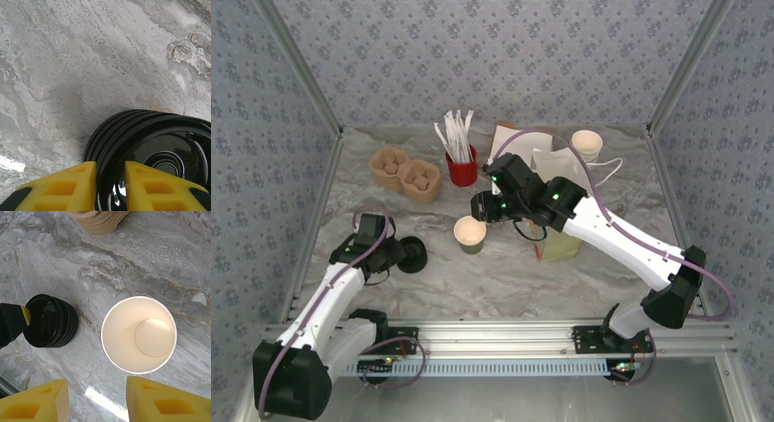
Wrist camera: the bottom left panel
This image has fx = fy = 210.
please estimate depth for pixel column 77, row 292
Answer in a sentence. The picture puts pixel column 77, row 292 at a depth of 41.3 cm.
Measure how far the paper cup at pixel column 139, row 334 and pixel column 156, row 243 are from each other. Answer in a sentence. As the crow flies, the paper cup at pixel column 139, row 334 to pixel column 156, row 243 is 15.9 cm.
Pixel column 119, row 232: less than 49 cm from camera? yes
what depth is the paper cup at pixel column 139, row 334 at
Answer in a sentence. The paper cup at pixel column 139, row 334 lies at roughly 35.0 cm from the camera.
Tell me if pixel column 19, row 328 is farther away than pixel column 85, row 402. no
